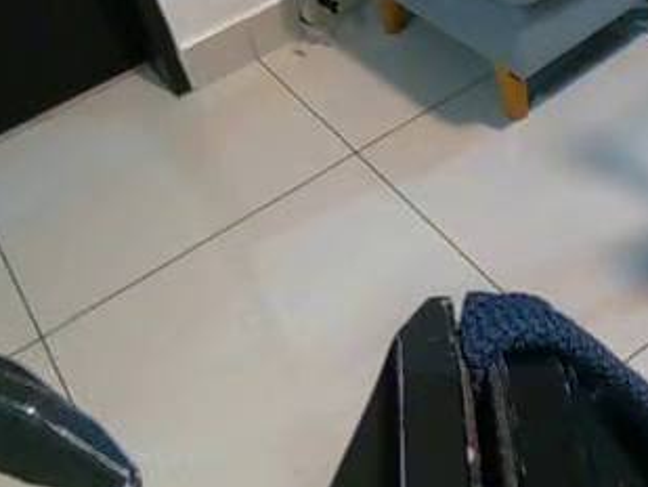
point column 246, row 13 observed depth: 147 centimeters
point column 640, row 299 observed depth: 105 centimeters
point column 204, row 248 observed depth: 126 centimeters
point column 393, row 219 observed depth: 122 centimeters
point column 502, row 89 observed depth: 124 centimeters
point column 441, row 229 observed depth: 119 centimeters
